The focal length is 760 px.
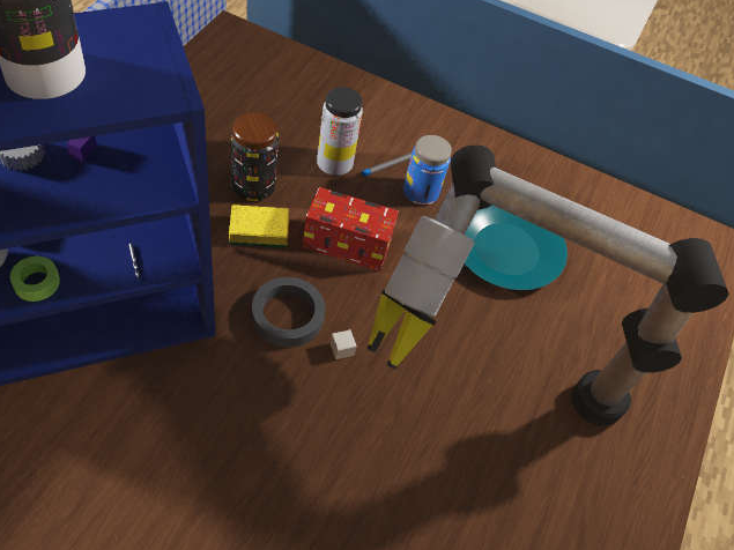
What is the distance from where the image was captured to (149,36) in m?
0.770

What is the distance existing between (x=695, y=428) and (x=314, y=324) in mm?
550

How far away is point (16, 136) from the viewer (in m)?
0.668

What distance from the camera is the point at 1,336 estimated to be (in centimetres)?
100.4

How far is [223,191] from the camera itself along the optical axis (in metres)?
1.221

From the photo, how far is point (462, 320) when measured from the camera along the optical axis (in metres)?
1.139

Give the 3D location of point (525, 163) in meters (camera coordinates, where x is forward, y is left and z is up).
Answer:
(1.350, -0.277, 0.196)

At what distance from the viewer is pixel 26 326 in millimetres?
1018

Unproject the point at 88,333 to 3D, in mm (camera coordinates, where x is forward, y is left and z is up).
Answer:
(1026, 385, -81)

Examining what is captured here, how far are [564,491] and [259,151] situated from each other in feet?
2.088

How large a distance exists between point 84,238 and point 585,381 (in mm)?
698

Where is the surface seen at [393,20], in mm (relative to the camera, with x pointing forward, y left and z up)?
(1475, -51, 495)

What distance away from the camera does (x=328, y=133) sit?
47.09 inches

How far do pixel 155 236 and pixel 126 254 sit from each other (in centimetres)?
4.5

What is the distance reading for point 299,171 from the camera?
4.160ft

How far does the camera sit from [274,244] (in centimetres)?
116.2
